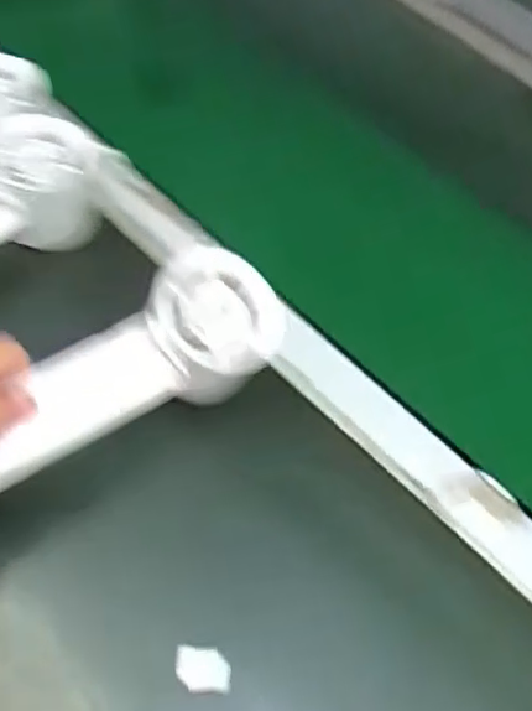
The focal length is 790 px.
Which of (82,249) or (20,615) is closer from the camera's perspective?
(20,615)

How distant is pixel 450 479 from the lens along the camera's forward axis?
0.43m

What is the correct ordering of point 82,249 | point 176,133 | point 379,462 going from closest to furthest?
point 379,462 → point 82,249 → point 176,133

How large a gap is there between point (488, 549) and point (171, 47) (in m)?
0.51

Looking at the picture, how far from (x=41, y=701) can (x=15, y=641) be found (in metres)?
0.04

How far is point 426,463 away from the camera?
43.7 centimetres

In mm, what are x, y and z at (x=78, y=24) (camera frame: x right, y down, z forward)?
(-155, -274, 646)

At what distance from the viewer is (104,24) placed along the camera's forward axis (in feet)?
2.15

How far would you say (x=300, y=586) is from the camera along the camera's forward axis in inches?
17.32

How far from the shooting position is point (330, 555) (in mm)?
434

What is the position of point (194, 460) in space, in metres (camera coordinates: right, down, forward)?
(-0.038, 0.055, 0.418)

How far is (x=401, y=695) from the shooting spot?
0.44 m

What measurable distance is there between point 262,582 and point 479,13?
0.54 m

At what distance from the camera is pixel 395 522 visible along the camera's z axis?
0.42 meters

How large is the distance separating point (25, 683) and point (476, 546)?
255 mm

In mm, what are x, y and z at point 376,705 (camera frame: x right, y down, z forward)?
(61, 194, 444)

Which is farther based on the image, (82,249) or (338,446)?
(82,249)

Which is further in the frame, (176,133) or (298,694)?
(176,133)

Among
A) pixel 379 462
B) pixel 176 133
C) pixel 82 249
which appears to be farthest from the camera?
pixel 176 133

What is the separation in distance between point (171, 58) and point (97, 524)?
459 millimetres

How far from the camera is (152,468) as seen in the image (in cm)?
41.8

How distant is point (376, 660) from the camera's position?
443mm

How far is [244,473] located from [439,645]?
0.14 meters
